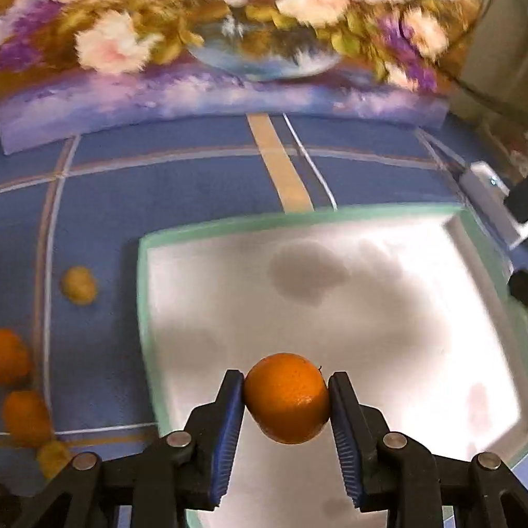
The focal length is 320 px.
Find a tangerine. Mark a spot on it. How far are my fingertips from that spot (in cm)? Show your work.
Where the fingertips would meet: at (281, 377), depth ~ 13.1 cm
Tangerine: at (284, 389), depth ~ 10.0 cm
Ahead = object depth - fingertip depth = 10.0 - 13.1 = -3.1 cm
Right of the fingertips ~ 0.1 cm
Down from the fingertips ~ -0.4 cm
Total distance = sqrt(ahead**2 + right**2 + down**2) = sqrt((-3.1)**2 + 0.1**2 + (-0.4)**2) = 3.1 cm
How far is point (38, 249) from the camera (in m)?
0.199
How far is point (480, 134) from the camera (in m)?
0.473
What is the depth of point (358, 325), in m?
0.225
